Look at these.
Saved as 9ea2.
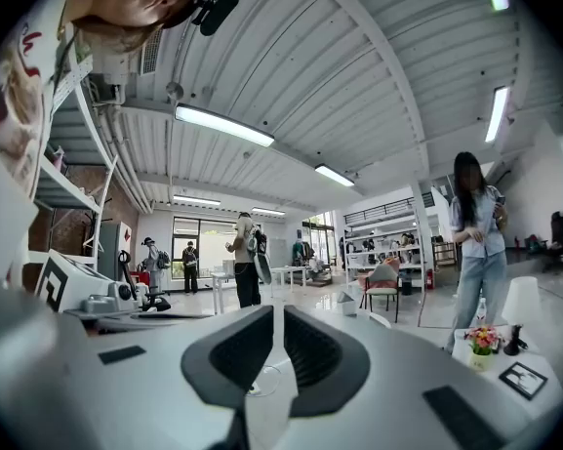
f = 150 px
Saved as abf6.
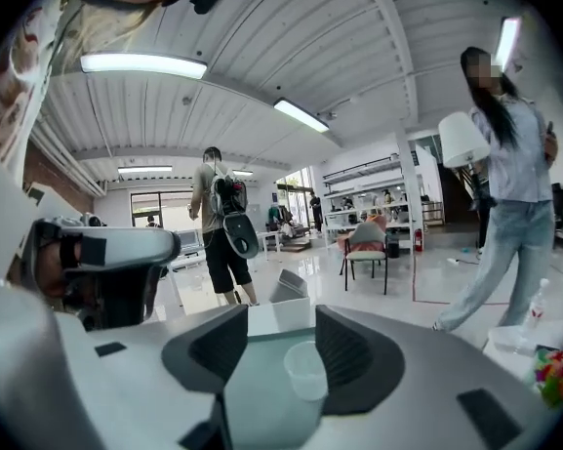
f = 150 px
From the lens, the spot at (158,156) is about 7.9 ft away.
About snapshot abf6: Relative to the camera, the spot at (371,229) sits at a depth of 5.7 ft.
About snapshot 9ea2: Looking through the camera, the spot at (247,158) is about 8.7 ft away.
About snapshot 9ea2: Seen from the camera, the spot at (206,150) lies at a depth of 7.6 ft.
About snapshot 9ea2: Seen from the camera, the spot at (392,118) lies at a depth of 5.6 ft.
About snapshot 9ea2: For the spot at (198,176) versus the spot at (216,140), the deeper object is the spot at (198,176).
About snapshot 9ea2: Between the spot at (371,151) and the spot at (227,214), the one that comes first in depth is the spot at (371,151).
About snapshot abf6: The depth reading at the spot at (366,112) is 7.8 ft.
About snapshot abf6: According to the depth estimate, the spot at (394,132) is 8.6 ft from the camera.
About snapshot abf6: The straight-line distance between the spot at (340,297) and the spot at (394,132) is 12.2 ft.
